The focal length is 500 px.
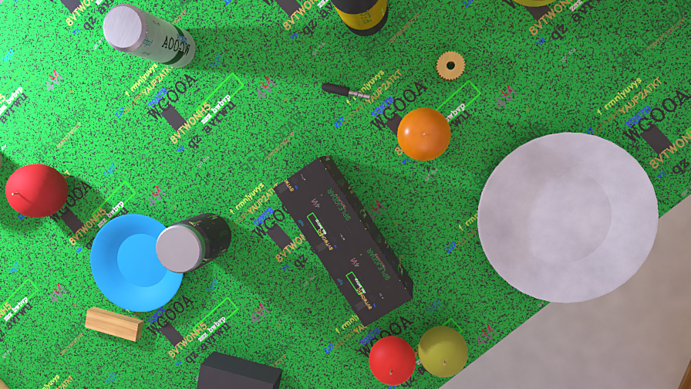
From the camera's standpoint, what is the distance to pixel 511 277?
2.097 ft

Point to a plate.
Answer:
(567, 217)

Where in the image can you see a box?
[345, 239]

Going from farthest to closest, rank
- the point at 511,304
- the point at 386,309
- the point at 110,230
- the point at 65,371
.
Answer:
1. the point at 65,371
2. the point at 110,230
3. the point at 511,304
4. the point at 386,309

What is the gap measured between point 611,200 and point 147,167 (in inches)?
24.60

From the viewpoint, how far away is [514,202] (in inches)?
25.44

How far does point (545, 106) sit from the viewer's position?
63.2cm

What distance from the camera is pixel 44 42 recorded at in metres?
0.717

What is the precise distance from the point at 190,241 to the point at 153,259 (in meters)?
0.150

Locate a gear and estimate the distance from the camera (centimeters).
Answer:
(451, 60), 62.0 centimeters

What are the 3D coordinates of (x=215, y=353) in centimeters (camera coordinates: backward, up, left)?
(-72.5, -23.0, 18.8)

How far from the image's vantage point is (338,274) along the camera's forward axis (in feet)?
2.018

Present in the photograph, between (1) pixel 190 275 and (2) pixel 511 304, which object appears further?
(1) pixel 190 275

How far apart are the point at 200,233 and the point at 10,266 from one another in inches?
14.30

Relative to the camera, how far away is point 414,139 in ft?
1.972

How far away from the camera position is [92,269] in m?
0.722

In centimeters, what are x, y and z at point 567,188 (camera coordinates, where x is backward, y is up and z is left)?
(-63.5, 0.7, -28.1)

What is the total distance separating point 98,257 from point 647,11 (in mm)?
794

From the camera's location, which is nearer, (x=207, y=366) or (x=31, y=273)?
(x=207, y=366)

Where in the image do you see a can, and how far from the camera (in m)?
[148, 36], 0.566 m

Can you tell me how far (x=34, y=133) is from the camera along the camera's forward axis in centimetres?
73.4
